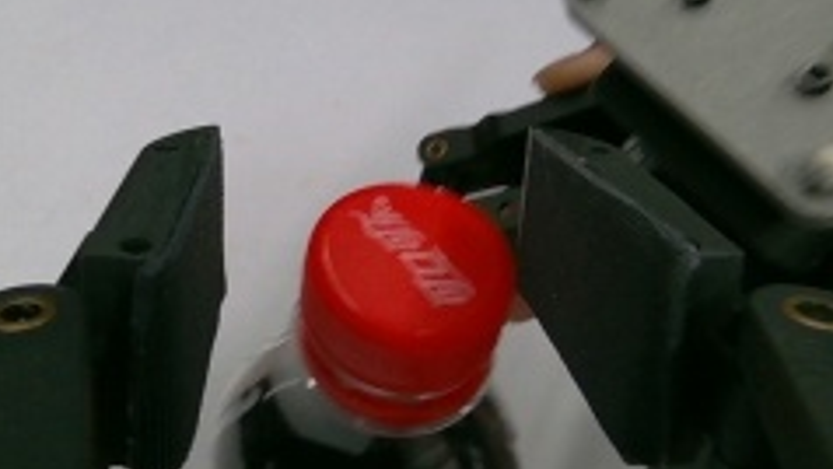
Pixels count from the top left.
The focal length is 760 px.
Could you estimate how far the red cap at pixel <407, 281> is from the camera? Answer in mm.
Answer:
approximately 112 millimetres
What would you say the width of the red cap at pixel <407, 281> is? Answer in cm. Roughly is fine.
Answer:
approximately 3 centimetres
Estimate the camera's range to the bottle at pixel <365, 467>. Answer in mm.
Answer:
approximately 129 millimetres
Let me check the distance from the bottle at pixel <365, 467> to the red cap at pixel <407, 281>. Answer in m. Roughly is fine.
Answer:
approximately 0.04 metres
